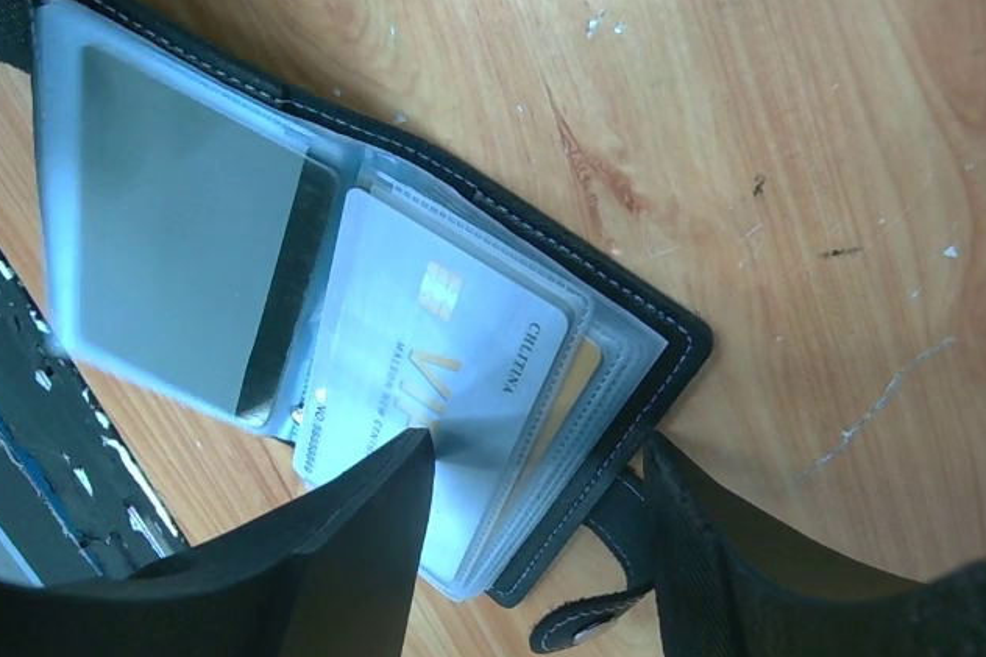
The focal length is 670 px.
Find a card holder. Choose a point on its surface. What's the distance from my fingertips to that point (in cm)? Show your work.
Where the fingertips would meet: pixel (532, 443), depth ~ 14.9 cm
Card holder: pixel (305, 277), depth ~ 15.2 cm
Ahead = object depth - fingertip depth = 15.2 - 14.9 = 0.3 cm
Right of the fingertips ~ -5.2 cm
Down from the fingertips ~ -3.7 cm
Straight-line distance = sqrt(ahead**2 + right**2 + down**2) = sqrt(0.3**2 + (-5.2)**2 + (-3.7)**2) = 6.4 cm
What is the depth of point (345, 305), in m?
0.147
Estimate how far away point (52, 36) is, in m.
0.134
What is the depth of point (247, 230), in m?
0.150
